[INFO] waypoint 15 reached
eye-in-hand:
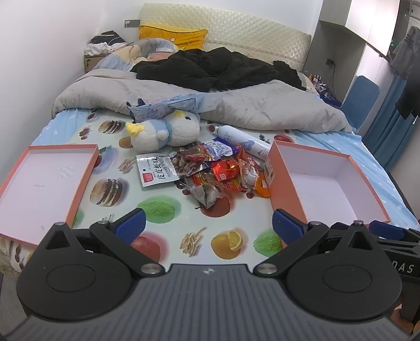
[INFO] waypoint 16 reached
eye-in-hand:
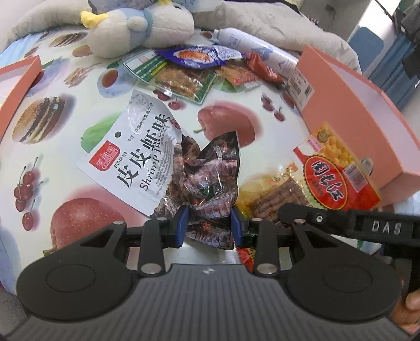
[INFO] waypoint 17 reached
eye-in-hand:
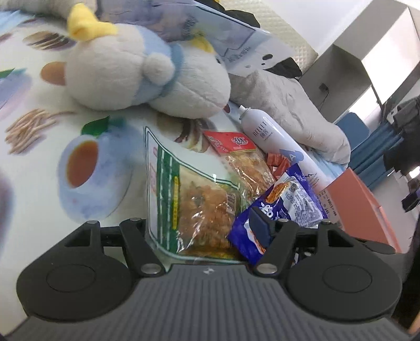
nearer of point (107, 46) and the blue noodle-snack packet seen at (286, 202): Point (107, 46).
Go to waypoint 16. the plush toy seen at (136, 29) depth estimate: 0.266 m.
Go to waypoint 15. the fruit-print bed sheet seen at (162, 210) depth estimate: 0.448 m.
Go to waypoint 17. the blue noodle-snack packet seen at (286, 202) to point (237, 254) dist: 0.100 m.
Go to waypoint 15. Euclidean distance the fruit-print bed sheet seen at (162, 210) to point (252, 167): 0.271 m.
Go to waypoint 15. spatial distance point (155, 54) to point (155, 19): 0.671 m.
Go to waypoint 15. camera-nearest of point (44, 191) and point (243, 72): Point (44, 191).
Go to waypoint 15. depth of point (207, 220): 0.450 m.
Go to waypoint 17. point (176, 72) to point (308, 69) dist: 2.083 m.
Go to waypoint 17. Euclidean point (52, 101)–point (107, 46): 0.090 m.
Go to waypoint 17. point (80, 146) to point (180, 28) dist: 0.185 m.
